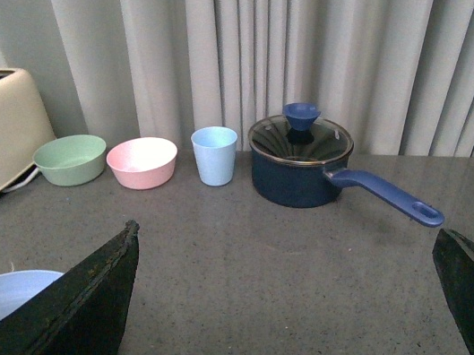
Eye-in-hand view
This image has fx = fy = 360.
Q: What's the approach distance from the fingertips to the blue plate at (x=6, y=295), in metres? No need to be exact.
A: 0.18
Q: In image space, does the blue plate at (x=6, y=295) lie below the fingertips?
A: yes
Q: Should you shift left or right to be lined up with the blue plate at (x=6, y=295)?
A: left
